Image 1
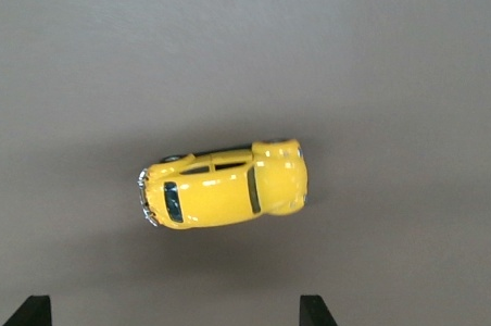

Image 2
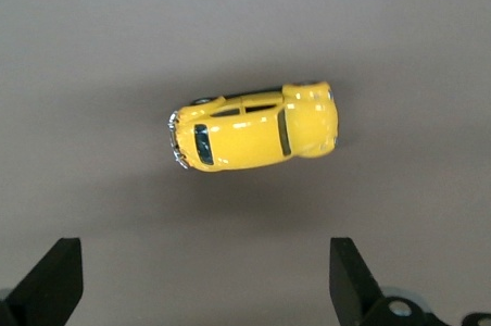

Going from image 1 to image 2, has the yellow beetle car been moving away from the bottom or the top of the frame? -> the bottom
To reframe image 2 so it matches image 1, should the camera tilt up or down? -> up
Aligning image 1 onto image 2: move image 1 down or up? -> up
